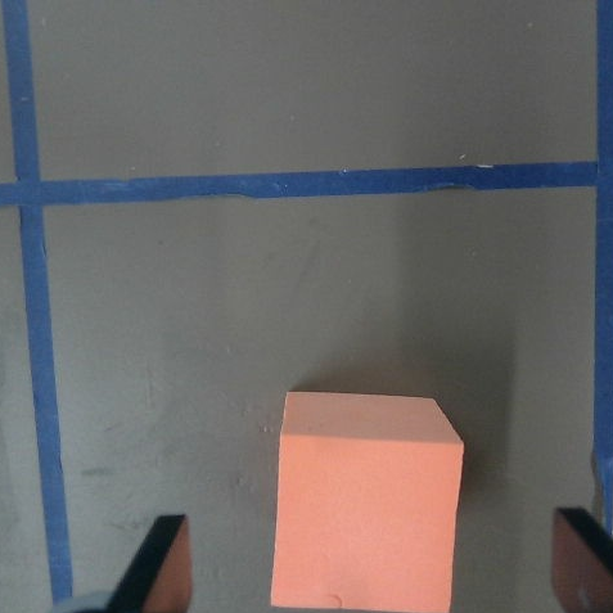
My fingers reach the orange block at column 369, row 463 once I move 0.3 centimetres right, 0.5 centimetres up and 3.2 centimetres forward.
